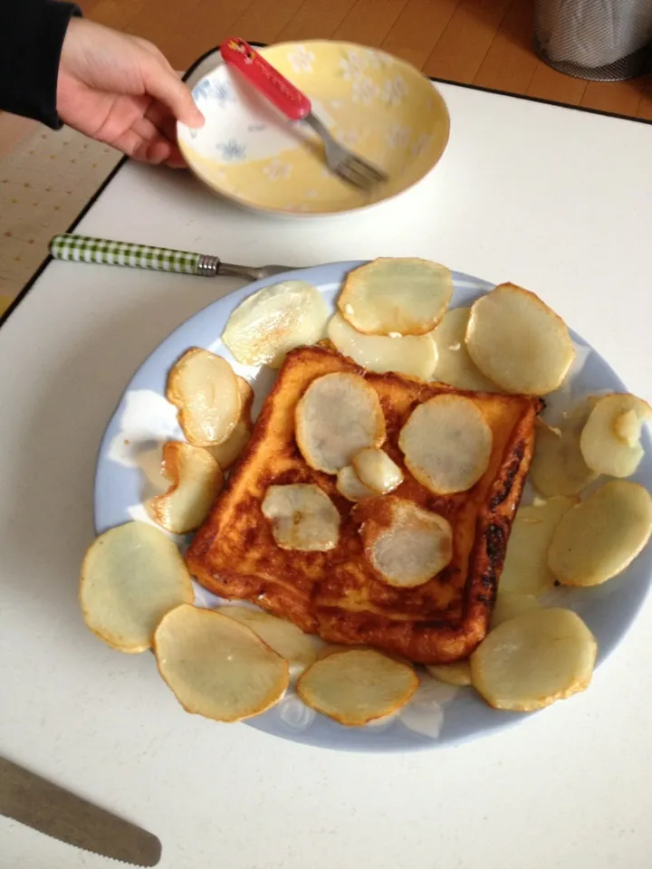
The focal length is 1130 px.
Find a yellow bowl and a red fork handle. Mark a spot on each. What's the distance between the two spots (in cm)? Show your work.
Yellow bowl: pixel (295, 152), depth ≈ 58.5 cm
Red fork handle: pixel (265, 79), depth ≈ 58.2 cm
Difference across the image ≈ 4.0 cm
Depth difference = 58.5 − 58.2 = 0.3 cm
Total distance = √(difference across the image² + depth difference²) = √(4.0² + 0.3²) = 4.0 cm
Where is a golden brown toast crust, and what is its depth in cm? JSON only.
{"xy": [347, 569], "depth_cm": 43.9}
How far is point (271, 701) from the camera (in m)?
0.401
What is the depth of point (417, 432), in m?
0.457
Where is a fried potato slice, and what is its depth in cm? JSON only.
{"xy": [217, 665], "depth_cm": 40.9}
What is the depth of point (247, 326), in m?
0.475
